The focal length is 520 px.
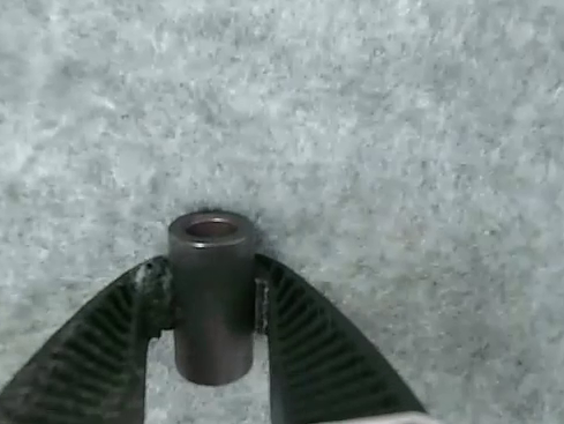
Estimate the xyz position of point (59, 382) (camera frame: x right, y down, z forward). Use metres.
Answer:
(-0.037, 0.028, 0.085)

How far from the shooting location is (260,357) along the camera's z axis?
0.126m

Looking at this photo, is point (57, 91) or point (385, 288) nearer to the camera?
point (57, 91)

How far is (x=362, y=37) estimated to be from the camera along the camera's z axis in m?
0.109

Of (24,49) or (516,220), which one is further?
(516,220)

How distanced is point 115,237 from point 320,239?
1.82 inches

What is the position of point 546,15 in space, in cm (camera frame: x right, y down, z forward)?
(5.6, -4.1, 11.4)

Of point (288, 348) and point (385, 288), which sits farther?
point (385, 288)

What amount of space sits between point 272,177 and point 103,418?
0.059 metres

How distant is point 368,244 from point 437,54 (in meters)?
0.044

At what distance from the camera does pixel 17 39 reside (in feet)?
0.325

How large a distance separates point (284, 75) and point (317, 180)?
0.024m

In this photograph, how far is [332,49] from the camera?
0.109 m

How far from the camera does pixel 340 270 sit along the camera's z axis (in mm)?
123

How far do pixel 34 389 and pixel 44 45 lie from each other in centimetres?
6.4

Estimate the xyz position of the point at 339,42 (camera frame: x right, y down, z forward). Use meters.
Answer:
(0.012, -0.035, 0.109)

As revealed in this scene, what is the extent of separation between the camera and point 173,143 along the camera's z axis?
0.364 ft

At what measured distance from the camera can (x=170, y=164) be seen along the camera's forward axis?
0.112 meters

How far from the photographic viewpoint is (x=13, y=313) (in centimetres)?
11.5

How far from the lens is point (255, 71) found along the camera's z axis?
0.108m

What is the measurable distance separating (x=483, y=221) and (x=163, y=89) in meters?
0.078
